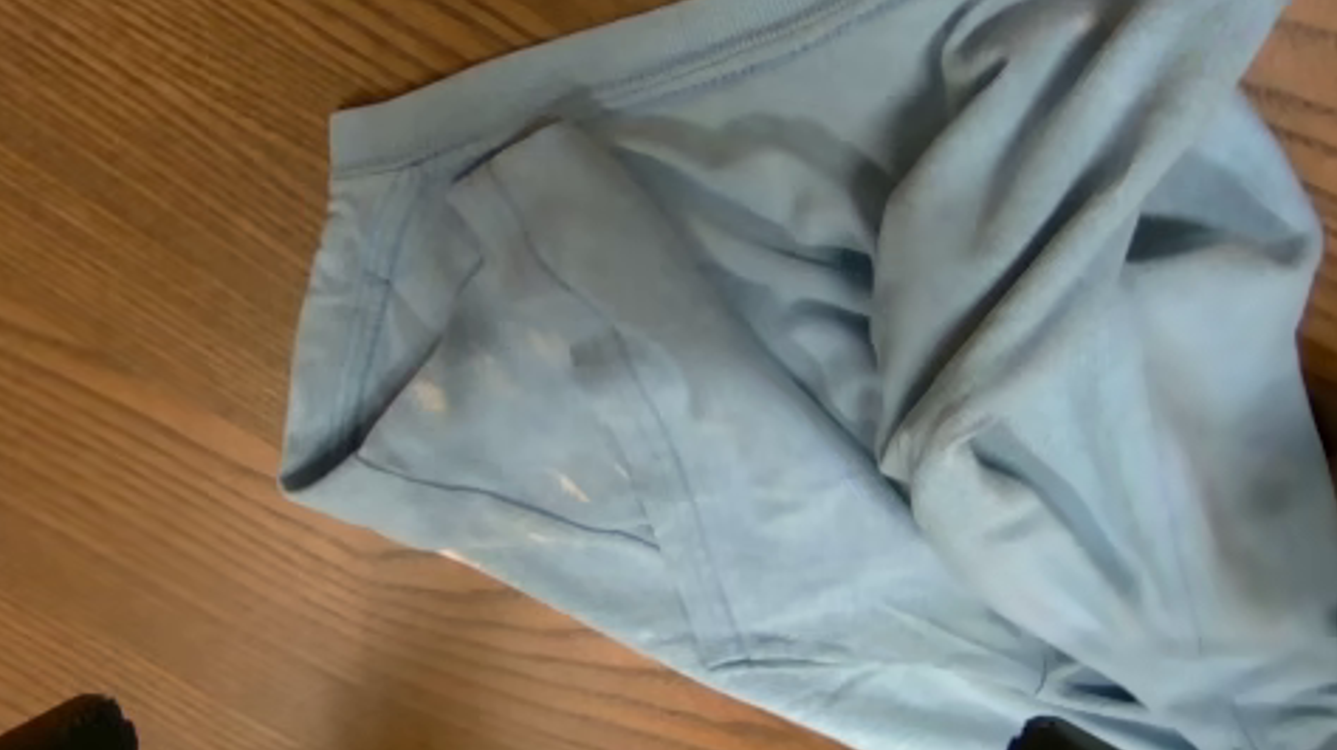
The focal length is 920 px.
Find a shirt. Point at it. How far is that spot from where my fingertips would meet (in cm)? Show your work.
Where the fingertips would meet: at (565, 749), depth: about 9.5 cm
Shirt: at (799, 424), depth: about 27.0 cm
Forward = object depth - fingertip depth = 27.0 - 9.5 = 17.5 cm
Right of the fingertips: about 6.7 cm
Down from the fingertips: about -3.4 cm
Distance = sqrt(forward^2 + right^2 + down^2) = sqrt(17.5^2 + 6.7^2 + (-3.4)^2) = 19.0 cm
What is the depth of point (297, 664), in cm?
34.7
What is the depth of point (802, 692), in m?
0.307
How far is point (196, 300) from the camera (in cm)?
28.5
